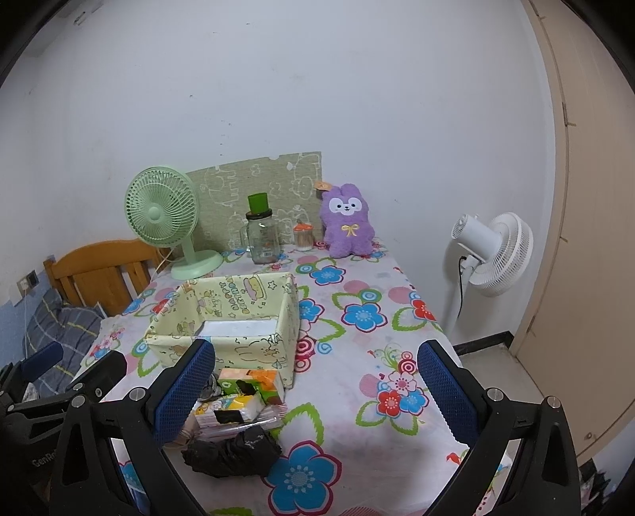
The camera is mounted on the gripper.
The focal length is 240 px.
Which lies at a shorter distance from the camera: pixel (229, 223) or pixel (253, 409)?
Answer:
Pixel (253, 409)
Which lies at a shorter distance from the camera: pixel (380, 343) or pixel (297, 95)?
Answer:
Pixel (380, 343)
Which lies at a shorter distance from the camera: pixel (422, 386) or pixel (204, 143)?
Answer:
Pixel (422, 386)
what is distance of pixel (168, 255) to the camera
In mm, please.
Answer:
Around 755 mm
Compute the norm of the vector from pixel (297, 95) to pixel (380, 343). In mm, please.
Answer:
Around 682 mm
